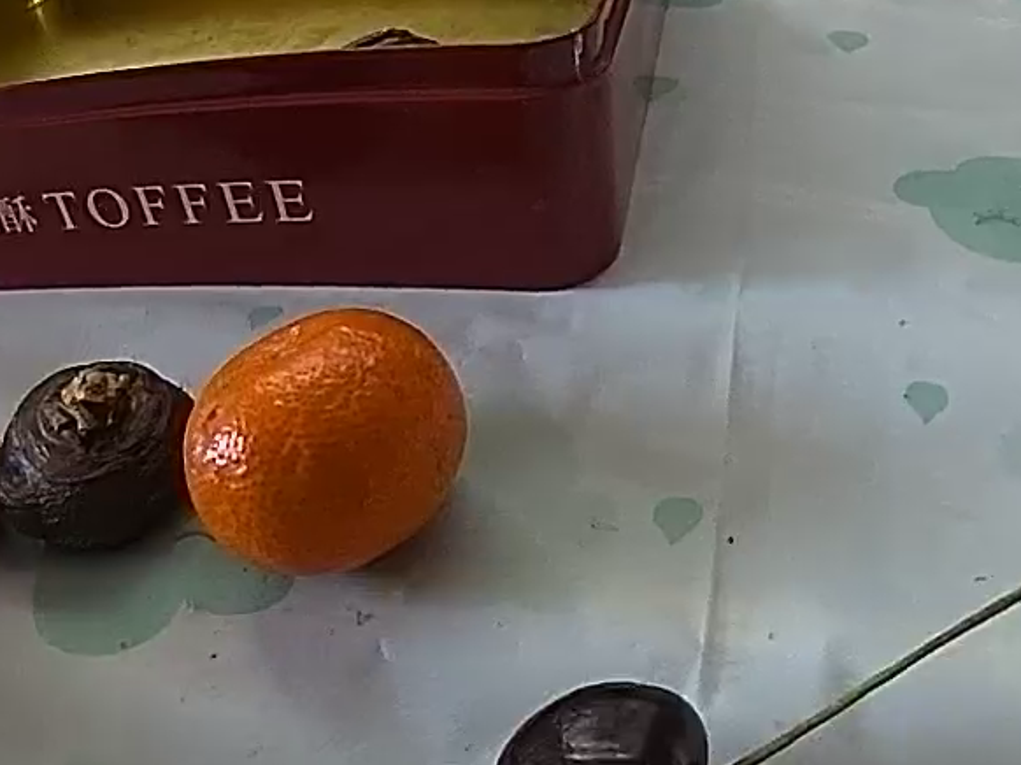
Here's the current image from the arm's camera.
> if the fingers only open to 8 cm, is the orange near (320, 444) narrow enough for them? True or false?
True
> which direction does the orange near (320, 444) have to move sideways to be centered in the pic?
Right
